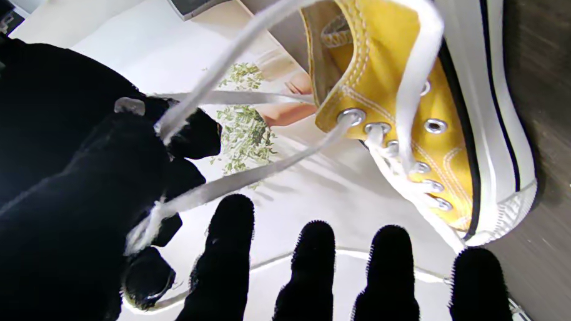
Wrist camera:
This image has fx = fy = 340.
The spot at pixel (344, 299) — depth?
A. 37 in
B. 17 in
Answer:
B
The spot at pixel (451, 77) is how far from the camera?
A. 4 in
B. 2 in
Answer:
A
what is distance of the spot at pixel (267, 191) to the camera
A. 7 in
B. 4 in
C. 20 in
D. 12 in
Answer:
C
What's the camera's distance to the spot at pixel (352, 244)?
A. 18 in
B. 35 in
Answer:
A
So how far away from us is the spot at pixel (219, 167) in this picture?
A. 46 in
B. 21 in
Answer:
B
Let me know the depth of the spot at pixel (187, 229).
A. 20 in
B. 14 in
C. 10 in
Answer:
A
